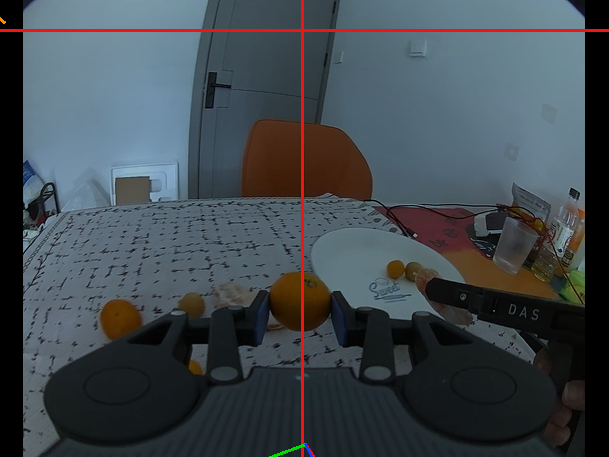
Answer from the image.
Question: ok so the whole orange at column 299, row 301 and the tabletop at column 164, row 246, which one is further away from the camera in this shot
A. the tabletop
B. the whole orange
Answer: A

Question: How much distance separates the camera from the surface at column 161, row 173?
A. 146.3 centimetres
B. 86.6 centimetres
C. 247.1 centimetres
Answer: A

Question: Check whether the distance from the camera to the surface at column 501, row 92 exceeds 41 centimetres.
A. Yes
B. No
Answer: A

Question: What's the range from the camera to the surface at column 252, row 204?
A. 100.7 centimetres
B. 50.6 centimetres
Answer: B

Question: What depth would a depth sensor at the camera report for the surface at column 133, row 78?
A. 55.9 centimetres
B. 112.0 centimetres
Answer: B

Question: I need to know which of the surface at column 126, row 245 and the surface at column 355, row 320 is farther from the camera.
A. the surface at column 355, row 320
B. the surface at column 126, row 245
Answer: B

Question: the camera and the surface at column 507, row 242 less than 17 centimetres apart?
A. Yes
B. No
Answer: B

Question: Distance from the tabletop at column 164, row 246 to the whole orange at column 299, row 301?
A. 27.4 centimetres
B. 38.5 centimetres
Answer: A

